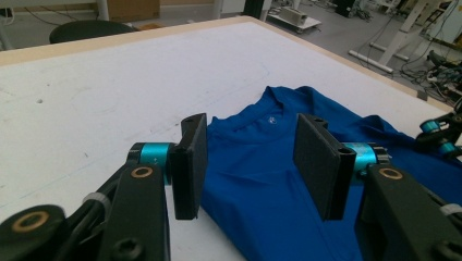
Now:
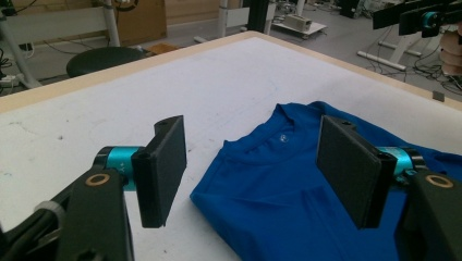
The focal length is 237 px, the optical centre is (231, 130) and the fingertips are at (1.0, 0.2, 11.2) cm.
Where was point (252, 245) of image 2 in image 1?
[234, 216]
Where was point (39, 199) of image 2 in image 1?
[14, 161]
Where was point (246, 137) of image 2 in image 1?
[235, 116]
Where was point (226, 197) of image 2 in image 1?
[211, 171]
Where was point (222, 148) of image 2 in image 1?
[210, 124]
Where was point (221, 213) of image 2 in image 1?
[206, 184]
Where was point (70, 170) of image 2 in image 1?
[49, 135]
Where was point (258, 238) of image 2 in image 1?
[241, 210]
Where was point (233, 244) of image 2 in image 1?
[215, 214]
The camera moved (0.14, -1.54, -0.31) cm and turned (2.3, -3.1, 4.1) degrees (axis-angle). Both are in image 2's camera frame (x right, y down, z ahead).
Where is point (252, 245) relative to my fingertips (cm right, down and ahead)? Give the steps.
In image 1: (234, 216)
Lens distortion: small
With the camera's turn undone = (234, 216) rotated by (-2.3, 3.1, -4.1) degrees = (254, 226)
Parallax in y = 226 − 245 = -19 px
Pixels from centre = 226 − 130 = 96 px
Depth = (focal length × move down − pixels from centre × move ahead) / parallax = (237 × (-1.54) − 96 × (-0.31)) / (-19) = (-364.98 − (-29.76)) / (-19) = -335.22 / (-19) = 17.6 cm
Right of the camera = (x − centre x) × depth / focal length = (252 − 231) × 17.6 / 237 = 1.6 cm
Down from the camera = (y − centre y) × depth / focal length = (245 − 130) × 17.6 / 237 = 8.5 cm
From the fingertips = (right, down, depth) − fingertips = (1.6, 8.5, 17.6) − (1.0, 0.2, 11.2) = (0.6, 8.3, 6.4) cm
Is that point where the fingertips would close? no
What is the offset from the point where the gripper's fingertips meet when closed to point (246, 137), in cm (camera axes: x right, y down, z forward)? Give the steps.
In image 1: (235, 116)
Lens distortion: small
With the camera's turn undone = (235, 116) rotated by (-2.3, 3.1, -4.1) degrees = (247, 125)
Parallax in y = 125 − 137 = -12 px
Pixels from centre = 125 − 130 = -5 px
Depth = (focal length × move down − pixels from centre × move ahead) / parallax = (237 × (-1.54) − (-5) × (-0.31)) / (-12) = (-364.98 − 1.55) / (-12) = -366.53 / (-12) = 30.5 cm
Right of the camera = (x − centre x) × depth / focal length = (246 − 231) × 30.5 / 237 = 1.9 cm
Down from the camera = (y − centre y) × depth / focal length = (137 − 130) × 30.5 / 237 = 0.9 cm
From the fingertips = (right, down, depth) − fingertips = (1.9, 0.9, 30.5) − (1.0, 0.2, 11.2) = (0.9, 0.7, 19.3) cm
Is that point where the fingertips would close? no
